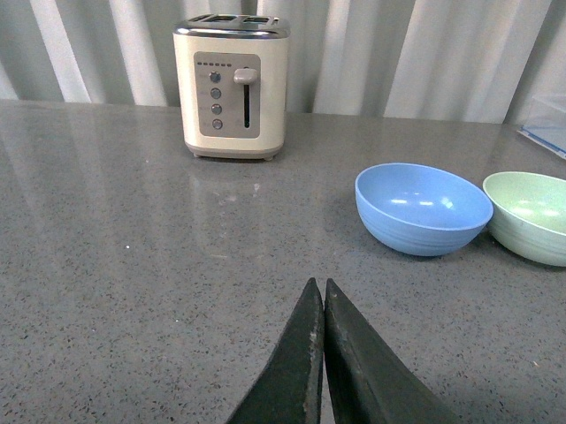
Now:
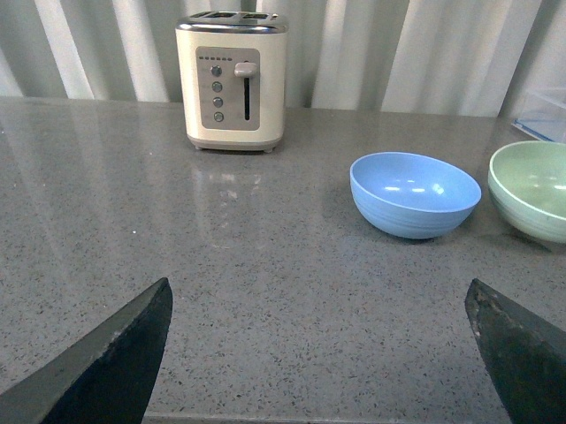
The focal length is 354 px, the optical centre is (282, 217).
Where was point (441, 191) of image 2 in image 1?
[450, 205]
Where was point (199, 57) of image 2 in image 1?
[197, 63]
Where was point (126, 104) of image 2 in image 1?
[123, 108]
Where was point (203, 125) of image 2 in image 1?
[202, 133]
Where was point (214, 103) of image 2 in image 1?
[213, 110]
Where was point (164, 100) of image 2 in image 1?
[162, 104]
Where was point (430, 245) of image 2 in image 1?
[437, 262]
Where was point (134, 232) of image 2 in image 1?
[128, 247]
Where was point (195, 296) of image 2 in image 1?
[190, 319]
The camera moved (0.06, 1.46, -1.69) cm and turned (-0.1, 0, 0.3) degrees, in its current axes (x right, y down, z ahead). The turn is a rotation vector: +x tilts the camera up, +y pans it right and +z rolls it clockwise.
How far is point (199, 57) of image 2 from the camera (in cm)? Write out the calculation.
Same point in image 1: (197, 63)
Lens distortion: small
With the camera's turn undone = (197, 63) rotated by (0.1, 0, -0.3) degrees = (196, 63)
Shift in y = 63 - 57 = 6 px, too small to triangulate
Estimated depth ≈ 46.1 cm
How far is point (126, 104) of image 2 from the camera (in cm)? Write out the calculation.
Same point in image 1: (123, 108)
Lens distortion: small
With the camera's turn undone = (123, 108) rotated by (0.1, 0, -0.3) degrees = (122, 108)
Shift in x = 122 - 126 = -4 px, too small to triangulate
Estimated depth ≈ 76.0 cm
